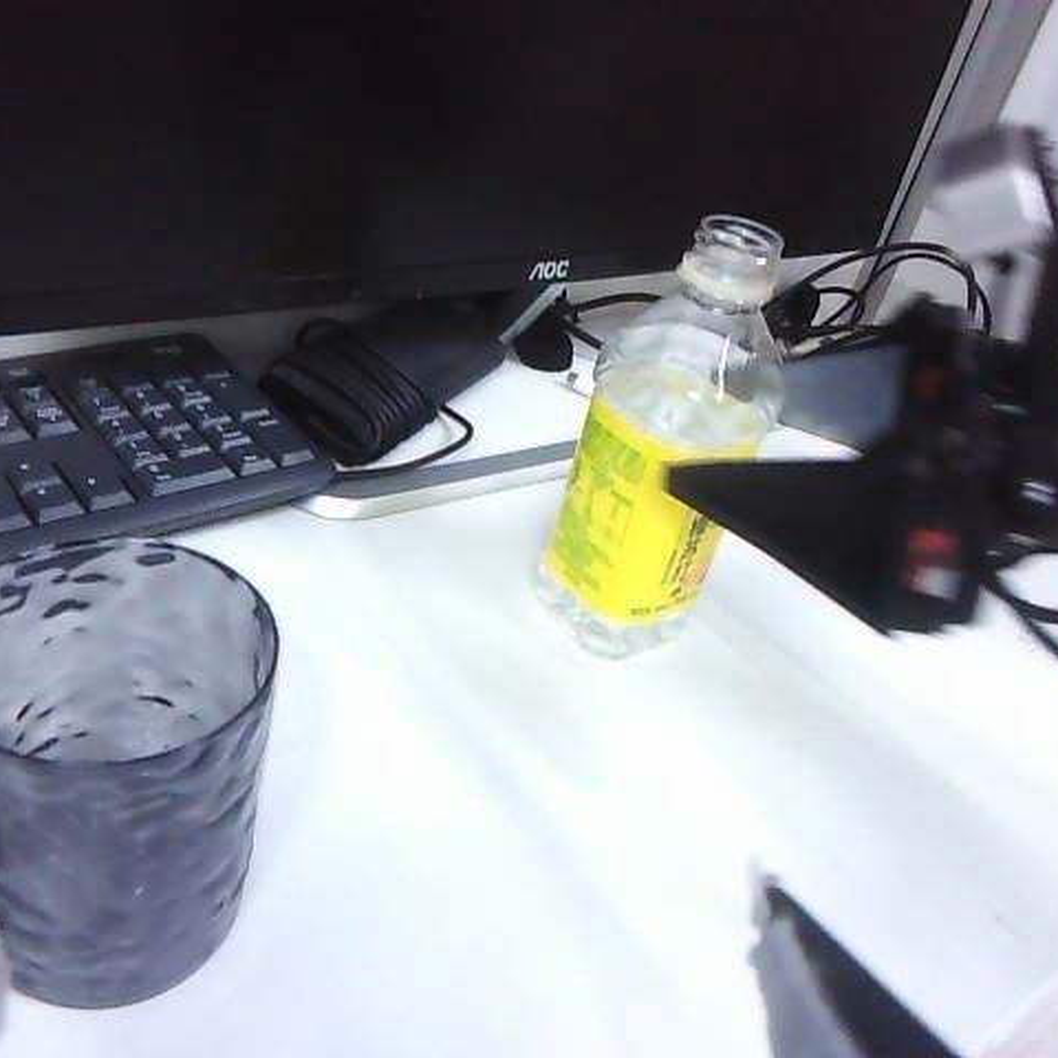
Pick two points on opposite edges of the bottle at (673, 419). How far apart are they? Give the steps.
Actual size ≈ 16.8 cm
Opposite edges: (577, 635), (761, 224)
Size in the image = √((761 − 577)² + (635 − 224)²) = 450 px
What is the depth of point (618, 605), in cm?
38.1
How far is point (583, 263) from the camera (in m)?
0.500
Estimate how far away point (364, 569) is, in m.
0.418
